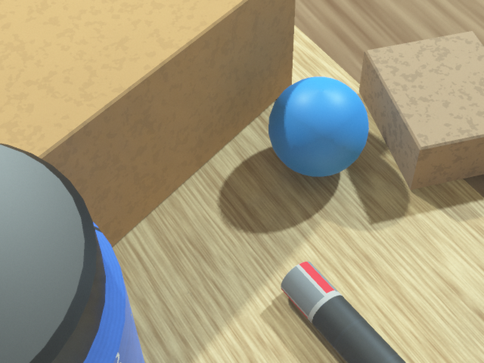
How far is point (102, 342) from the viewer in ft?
0.484

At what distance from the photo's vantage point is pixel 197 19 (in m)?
0.271

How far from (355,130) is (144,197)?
0.277 feet

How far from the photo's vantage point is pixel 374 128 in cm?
32.6

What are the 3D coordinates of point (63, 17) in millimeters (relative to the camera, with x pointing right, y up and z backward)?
(-65, 60, -273)

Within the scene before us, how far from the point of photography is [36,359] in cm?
12.7

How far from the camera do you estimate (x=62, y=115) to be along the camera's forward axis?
240 millimetres

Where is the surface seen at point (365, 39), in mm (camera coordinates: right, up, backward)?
(61, 69, -367)

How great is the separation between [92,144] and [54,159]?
0.053 feet

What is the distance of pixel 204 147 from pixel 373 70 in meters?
0.079

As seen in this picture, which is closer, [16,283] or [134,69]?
[16,283]

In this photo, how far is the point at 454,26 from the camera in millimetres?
372

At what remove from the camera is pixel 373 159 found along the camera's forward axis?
314 millimetres

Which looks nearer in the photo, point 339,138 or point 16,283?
point 16,283

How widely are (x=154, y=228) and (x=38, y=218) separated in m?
0.147

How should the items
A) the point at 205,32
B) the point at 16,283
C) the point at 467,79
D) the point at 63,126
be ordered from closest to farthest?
the point at 16,283, the point at 63,126, the point at 205,32, the point at 467,79

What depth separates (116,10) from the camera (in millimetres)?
275
